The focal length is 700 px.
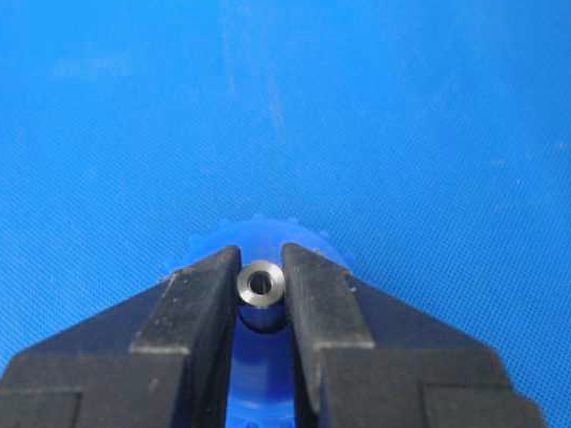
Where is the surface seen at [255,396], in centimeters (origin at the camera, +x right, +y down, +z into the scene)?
(-0.7, 4.2, 15.7)

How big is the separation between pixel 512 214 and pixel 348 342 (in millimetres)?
149

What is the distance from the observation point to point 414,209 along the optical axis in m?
0.230

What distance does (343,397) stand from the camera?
0.084 meters

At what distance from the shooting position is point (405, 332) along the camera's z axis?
0.100 metres

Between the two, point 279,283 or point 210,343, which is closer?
point 210,343

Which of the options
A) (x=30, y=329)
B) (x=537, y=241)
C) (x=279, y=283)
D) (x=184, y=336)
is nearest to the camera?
(x=184, y=336)

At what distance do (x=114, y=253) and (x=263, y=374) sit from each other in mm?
80

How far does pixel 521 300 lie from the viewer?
21.7 centimetres

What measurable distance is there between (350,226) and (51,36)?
130mm

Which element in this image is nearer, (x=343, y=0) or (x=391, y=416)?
(x=391, y=416)

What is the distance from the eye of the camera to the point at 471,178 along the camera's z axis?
236mm

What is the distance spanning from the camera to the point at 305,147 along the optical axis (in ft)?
0.781

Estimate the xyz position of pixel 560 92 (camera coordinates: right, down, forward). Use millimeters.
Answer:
(99, -44, 254)

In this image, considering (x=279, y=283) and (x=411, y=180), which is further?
(x=411, y=180)

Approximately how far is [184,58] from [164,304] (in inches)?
6.22

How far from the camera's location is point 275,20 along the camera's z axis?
0.262 m

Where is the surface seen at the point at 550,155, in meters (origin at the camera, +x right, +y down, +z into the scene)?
(0.091, -0.020, 0.242)

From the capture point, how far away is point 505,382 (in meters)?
0.083

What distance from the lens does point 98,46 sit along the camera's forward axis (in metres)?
0.253

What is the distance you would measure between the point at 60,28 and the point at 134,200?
0.256 ft

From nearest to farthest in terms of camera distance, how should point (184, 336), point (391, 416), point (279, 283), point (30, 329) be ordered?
point (391, 416) < point (184, 336) < point (279, 283) < point (30, 329)
